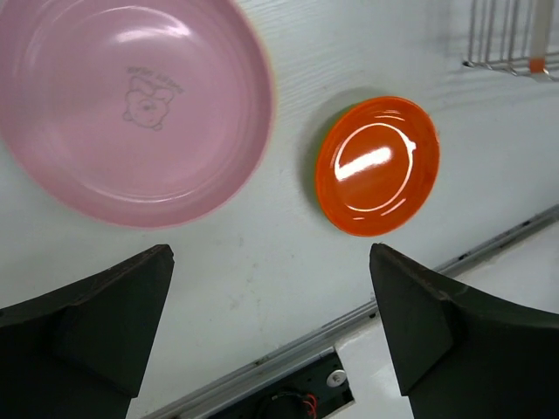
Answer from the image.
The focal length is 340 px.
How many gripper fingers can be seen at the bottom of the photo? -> Two
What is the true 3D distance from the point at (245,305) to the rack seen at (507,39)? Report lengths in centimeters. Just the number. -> 42.1
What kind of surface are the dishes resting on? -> A smooth, pale surface
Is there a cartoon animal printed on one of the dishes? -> Yes
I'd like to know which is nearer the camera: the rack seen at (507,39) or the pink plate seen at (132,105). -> pink plate
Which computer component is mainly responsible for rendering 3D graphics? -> The GPU (graphics card)
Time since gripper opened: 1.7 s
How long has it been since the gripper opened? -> 1.7 s
